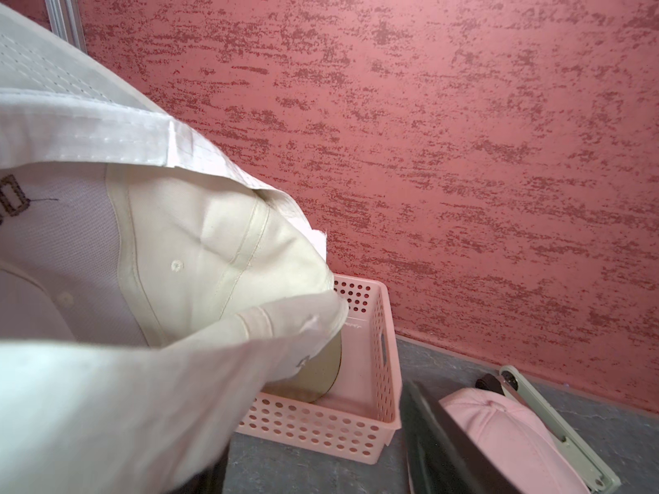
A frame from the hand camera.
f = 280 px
**Which sideways move, left or right, lines the gripper up with the pink cap at <509, 433>?
[a] left
[b] right**
[b]

**in the frame, does the pink cap at <509, 433> sit left or right of the pink basket at <347, 426>?
[a] right
[b] left**
[a]

**If the gripper moves 4 centimetres straight forward, do its fingertips overshoot the position level with the pink cap at <509, 433>?
[a] Yes
[b] No**
[b]

